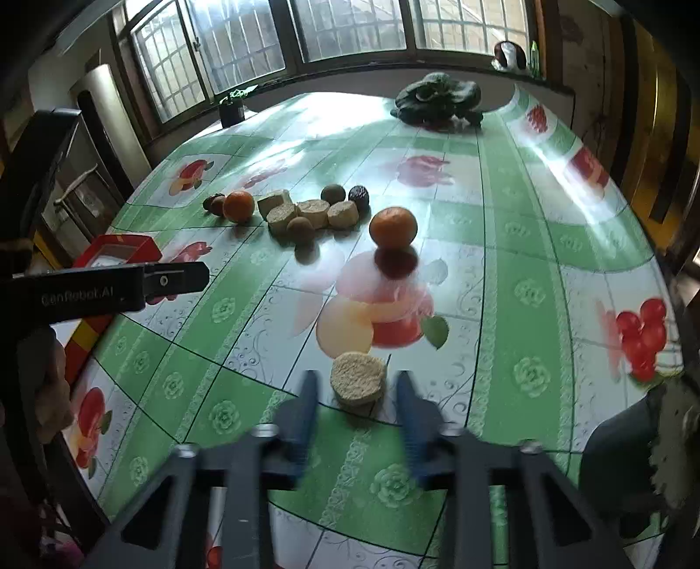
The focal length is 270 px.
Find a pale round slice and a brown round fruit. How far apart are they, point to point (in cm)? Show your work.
Pale round slice: at (358, 374), depth ~ 12.4 cm
Brown round fruit: at (394, 226), depth ~ 17.2 cm
Offset across the image ~ 9.0 cm
Depth offset = 17.2 - 12.4 = 4.8 cm
Distance = sqrt(offset across the image**2 + depth offset**2) = sqrt(9.0**2 + 4.8**2) = 10.2 cm
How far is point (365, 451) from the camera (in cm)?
11.5
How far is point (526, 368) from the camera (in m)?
0.122
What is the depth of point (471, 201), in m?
0.220
